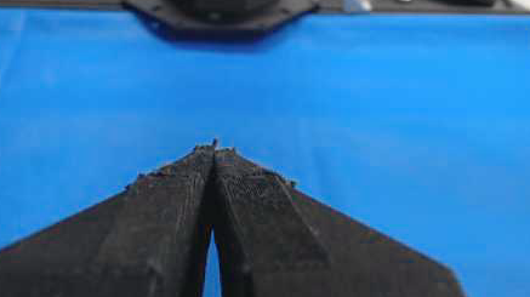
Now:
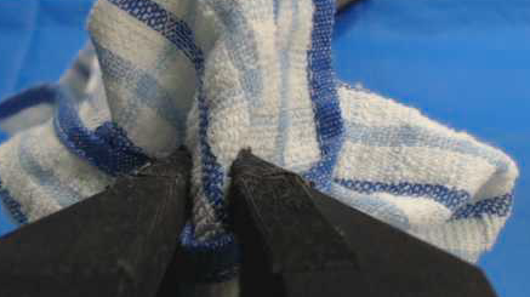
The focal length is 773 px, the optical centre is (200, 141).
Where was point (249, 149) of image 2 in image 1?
moved
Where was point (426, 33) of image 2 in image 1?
[343, 47]
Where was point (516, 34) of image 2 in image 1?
[413, 50]
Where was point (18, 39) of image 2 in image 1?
[8, 41]
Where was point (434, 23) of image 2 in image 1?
[350, 41]
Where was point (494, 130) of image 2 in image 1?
[392, 111]
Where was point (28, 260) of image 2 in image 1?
on the gripper
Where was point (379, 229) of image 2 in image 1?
on the gripper
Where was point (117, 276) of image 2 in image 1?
on the gripper
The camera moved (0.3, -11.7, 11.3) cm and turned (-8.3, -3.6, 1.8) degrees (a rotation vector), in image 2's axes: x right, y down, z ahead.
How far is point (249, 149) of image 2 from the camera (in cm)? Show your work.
Same point in image 1: it moved, so can't triangulate
Depth ≈ 14.5 cm
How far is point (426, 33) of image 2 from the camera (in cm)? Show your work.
Same point in image 1: (343, 47)
Lens distortion: small
Corrected for the turn = (343, 47) rotated by (8.3, 3.6, -1.8) degrees = (394, -77)
Shift in y = -77 - 33 = -110 px
Pixels from centre = -77 - 141 = -218 px
Depth = (focal length * move down - pixels from centre * move ahead) / shift = (773 * (-11.7) - (-218) * 11.3) / (-110) = (-9044.1 - (-2463.4)) / (-110) = -6580.7 / (-110) = 59.8 cm
